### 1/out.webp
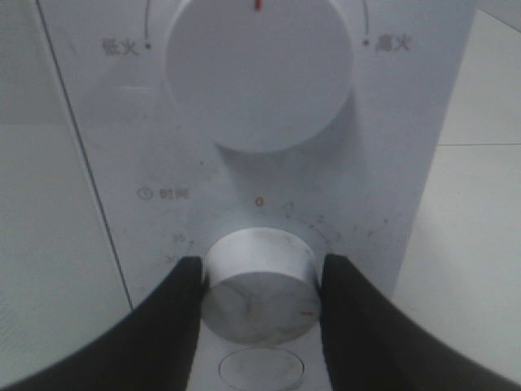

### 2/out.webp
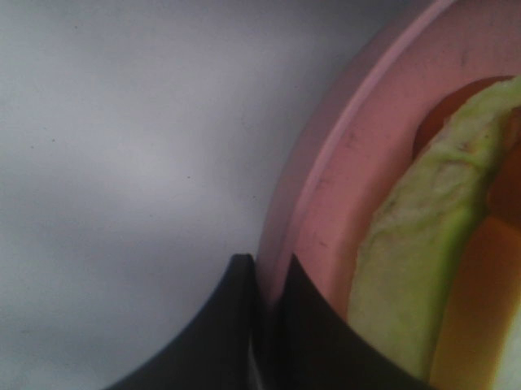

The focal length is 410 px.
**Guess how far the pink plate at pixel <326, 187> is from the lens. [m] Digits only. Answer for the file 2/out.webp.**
0.118

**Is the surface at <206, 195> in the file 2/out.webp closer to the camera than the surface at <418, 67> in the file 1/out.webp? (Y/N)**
N.

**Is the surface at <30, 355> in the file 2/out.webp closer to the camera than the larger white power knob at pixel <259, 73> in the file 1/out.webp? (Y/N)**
N.

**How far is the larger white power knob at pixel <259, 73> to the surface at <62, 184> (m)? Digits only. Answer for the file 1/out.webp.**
0.077

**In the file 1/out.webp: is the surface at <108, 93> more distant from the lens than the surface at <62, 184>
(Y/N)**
N.

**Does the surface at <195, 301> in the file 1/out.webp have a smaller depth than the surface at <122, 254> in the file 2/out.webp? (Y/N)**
Y.

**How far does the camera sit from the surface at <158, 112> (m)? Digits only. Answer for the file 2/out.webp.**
0.200

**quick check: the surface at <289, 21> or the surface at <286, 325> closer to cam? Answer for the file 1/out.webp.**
surface at <289, 21>

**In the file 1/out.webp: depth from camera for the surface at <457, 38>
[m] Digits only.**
0.097

